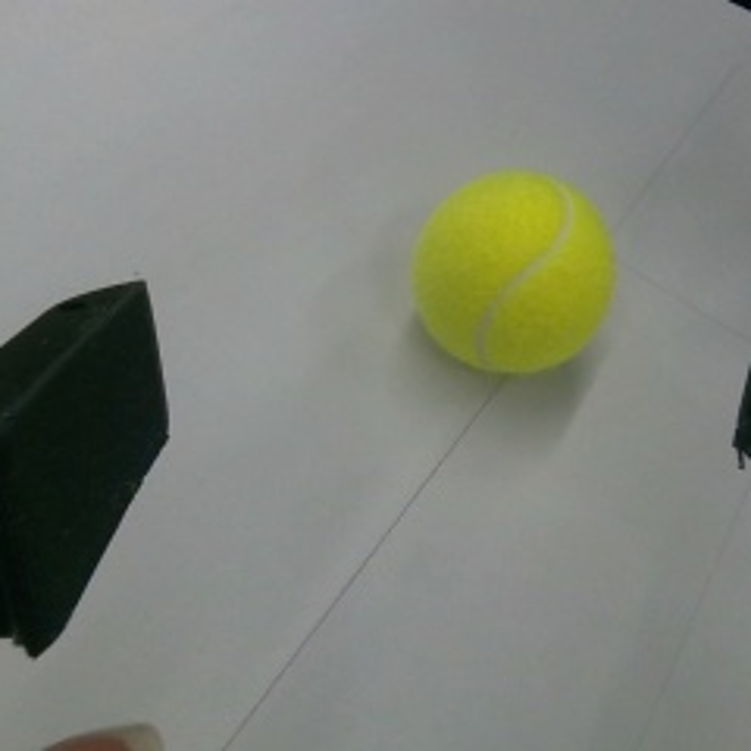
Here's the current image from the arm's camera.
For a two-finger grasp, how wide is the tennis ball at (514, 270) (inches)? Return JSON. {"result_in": 2.5}
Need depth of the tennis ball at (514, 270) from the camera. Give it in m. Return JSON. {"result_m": 0.200}
